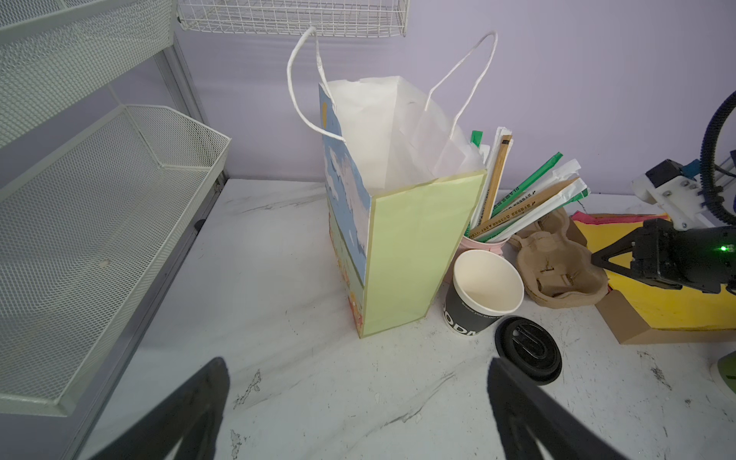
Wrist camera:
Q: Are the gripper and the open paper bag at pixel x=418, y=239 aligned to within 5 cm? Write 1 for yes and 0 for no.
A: 0
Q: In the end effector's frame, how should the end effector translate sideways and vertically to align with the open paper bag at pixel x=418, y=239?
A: right 5.8 cm, down 3.5 cm
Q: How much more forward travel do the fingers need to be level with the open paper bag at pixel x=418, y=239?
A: 15.8 cm
